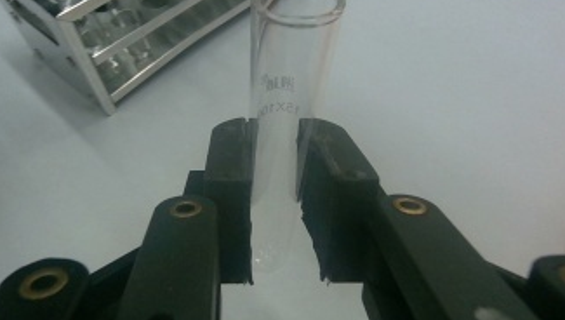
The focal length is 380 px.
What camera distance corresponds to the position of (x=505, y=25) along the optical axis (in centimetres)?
27.9

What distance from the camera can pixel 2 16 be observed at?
0.293 m

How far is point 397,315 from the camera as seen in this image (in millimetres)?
68

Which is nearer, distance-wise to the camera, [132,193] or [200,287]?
[200,287]

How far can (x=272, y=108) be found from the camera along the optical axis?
0.075 metres

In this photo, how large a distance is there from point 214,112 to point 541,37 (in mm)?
227

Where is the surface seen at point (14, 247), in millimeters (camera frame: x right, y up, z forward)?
(-135, -44, 179)

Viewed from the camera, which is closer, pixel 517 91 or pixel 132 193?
pixel 132 193

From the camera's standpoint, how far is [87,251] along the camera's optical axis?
0.587 ft

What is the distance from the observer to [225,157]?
84mm

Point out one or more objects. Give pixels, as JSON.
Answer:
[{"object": "clear glass tube", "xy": [289, 110]}]

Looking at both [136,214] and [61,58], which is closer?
[136,214]

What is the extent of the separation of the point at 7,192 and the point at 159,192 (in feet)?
0.284

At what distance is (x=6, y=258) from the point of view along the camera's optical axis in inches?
6.91

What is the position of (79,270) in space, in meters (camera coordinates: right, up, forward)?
(-0.033, -0.018, 0.058)

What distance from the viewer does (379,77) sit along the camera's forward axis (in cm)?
25.0

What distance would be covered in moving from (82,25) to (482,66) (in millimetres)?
244

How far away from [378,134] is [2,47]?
0.283 meters
